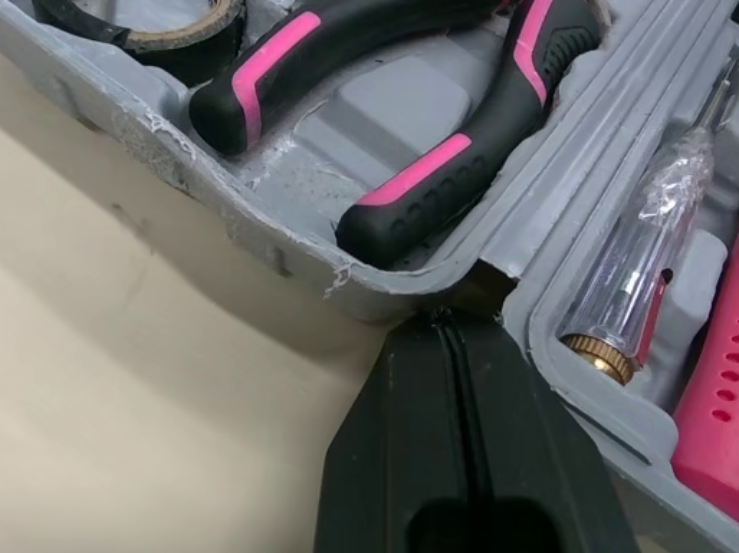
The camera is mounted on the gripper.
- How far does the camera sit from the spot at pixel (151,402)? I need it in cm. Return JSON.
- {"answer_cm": 10.1}
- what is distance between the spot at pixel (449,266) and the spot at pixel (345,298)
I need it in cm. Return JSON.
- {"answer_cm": 1.8}
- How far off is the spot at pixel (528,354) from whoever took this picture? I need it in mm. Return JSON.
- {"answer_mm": 84}
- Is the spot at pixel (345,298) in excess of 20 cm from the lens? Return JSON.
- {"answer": false}
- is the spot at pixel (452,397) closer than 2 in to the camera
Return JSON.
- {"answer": false}
